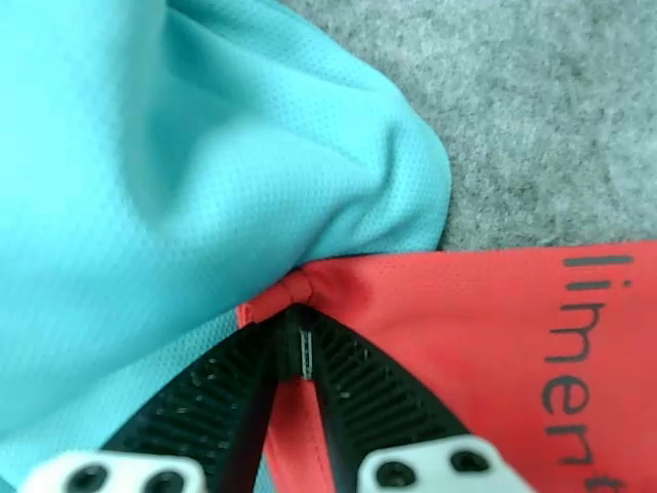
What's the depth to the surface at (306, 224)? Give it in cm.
11.1
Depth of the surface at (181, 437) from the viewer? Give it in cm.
8.5
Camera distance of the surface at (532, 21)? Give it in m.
0.128
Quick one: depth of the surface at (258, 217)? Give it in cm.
10.7
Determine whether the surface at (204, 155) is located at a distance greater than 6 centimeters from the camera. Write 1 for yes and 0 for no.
1
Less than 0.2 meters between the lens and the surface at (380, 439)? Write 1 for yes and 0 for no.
1
